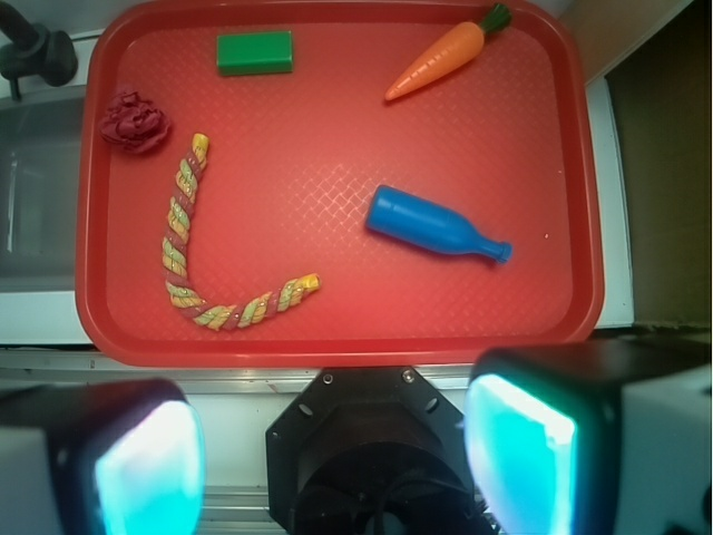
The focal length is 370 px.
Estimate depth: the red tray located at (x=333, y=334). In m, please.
0.273 metres

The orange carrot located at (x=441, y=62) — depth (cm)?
26.8 centimetres

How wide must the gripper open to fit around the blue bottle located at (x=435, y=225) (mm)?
32 millimetres

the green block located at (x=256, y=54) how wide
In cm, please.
3.3 centimetres

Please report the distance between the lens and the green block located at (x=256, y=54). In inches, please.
10.8 inches

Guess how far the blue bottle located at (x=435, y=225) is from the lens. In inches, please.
9.9 inches

